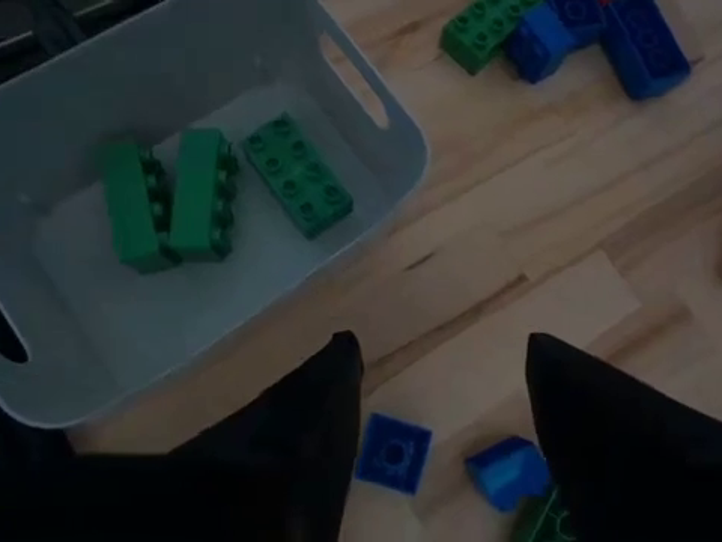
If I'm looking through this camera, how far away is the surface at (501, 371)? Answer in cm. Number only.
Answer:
27.0
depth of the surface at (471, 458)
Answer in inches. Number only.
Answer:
10.0
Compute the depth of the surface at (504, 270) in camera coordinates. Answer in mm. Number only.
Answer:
283
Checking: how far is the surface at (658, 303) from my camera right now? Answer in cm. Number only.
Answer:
27.9
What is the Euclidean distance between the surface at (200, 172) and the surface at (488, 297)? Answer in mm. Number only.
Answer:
171
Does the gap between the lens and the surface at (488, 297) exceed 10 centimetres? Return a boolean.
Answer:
true
